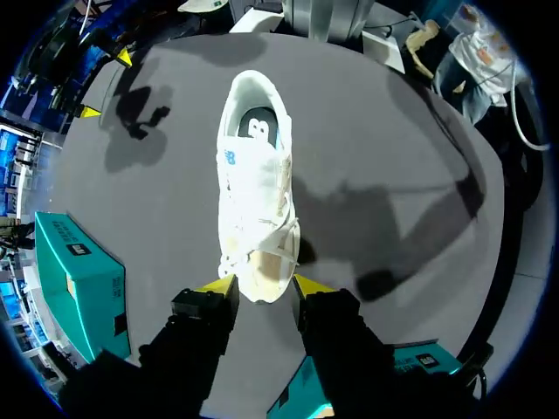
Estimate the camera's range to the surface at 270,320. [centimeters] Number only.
26.2
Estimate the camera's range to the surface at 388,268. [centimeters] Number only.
25.7
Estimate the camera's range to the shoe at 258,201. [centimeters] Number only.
17.2
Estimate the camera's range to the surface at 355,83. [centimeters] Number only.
27.8
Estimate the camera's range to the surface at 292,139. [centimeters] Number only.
27.8
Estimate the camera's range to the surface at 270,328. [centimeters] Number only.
26.1
